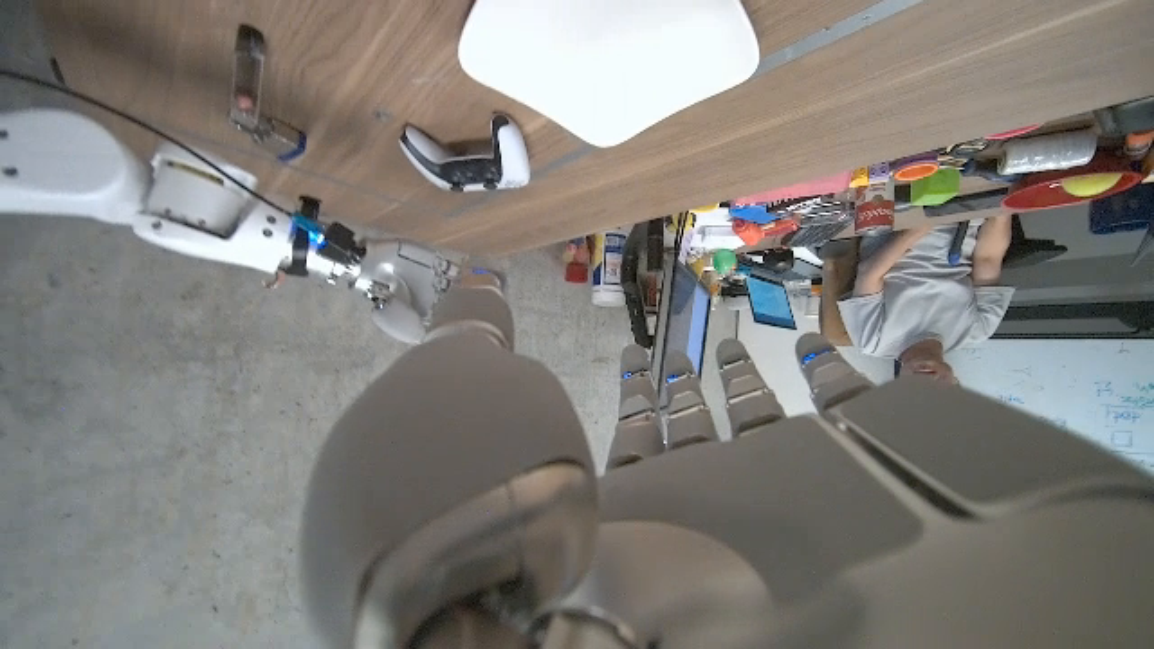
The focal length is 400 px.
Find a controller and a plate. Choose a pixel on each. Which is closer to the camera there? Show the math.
Controller: pixel (466, 157), depth ≈ 50.7 cm
Plate: pixel (606, 65), depth ≈ 36.1 cm
Comparison: 36.1 < 50.7
Closer to the camera: plate
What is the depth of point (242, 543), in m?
0.799
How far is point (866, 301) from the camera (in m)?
1.493
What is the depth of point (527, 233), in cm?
90.4
